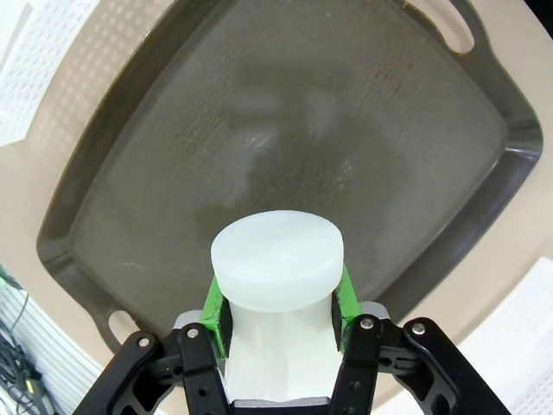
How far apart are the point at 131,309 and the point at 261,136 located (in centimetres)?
20.3

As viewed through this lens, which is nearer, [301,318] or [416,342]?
[416,342]

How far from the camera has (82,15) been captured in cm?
19.0

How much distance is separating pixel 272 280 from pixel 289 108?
5.71 inches

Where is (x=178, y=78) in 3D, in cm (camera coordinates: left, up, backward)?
(7.4, 10.3, -21.2)

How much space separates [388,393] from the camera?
28.5 centimetres

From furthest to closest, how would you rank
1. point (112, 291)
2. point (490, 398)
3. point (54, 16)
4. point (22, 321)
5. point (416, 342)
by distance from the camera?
point (22, 321) > point (112, 291) > point (54, 16) > point (416, 342) > point (490, 398)

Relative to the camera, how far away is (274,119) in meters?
0.217

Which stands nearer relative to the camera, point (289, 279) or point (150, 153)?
point (289, 279)

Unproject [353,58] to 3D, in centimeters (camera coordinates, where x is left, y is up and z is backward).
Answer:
(-5.5, 11.2, -20.1)

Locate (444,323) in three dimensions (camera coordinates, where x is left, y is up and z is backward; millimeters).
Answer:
(-160, -103, -258)

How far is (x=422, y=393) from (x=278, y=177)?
0.174 m

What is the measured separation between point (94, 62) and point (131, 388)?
0.827ft

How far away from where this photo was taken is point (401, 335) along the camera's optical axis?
0.095 m

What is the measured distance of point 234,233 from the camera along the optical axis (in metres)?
0.131

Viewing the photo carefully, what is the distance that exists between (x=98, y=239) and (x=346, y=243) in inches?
8.56

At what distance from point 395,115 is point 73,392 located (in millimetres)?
788

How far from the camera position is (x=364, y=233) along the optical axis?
0.773ft

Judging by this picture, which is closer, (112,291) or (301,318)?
(301,318)

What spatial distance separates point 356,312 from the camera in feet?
0.360

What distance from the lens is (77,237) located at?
254mm

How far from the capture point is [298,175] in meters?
0.227

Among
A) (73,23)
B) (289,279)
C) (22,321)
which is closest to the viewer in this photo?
(289,279)
